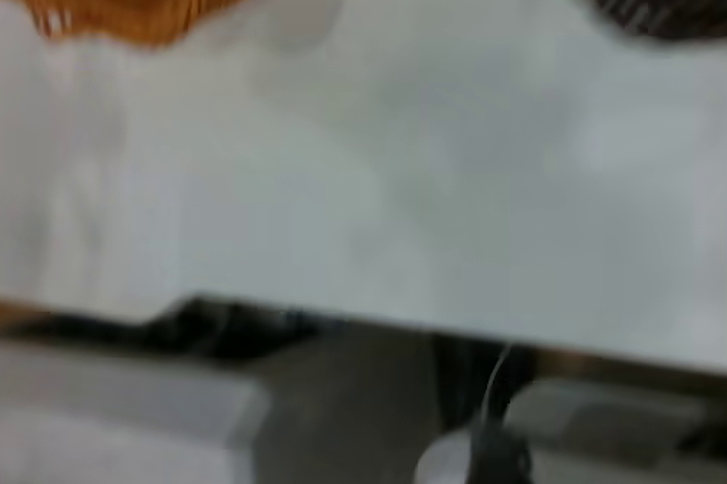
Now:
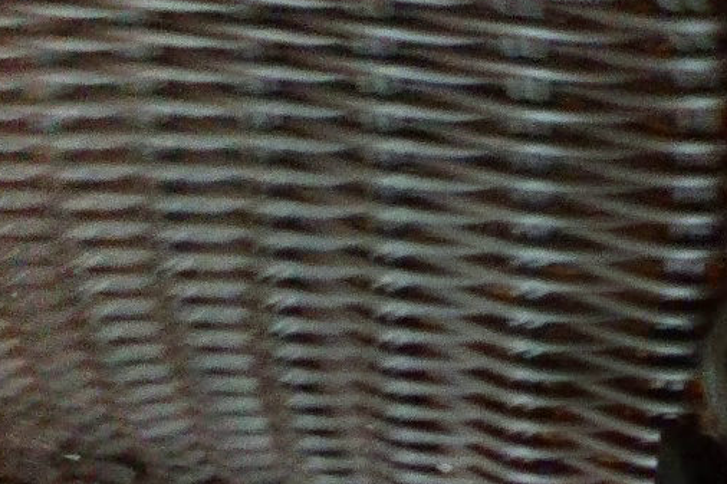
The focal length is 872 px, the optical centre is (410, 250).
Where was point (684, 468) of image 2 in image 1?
on the gripper
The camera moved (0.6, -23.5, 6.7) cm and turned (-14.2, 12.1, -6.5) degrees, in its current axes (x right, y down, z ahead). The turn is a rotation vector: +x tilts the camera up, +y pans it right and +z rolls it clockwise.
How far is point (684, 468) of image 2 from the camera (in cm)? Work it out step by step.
In image 1: it moves with the camera, so can't triangulate
Estimated depth ≈ 11.0 cm
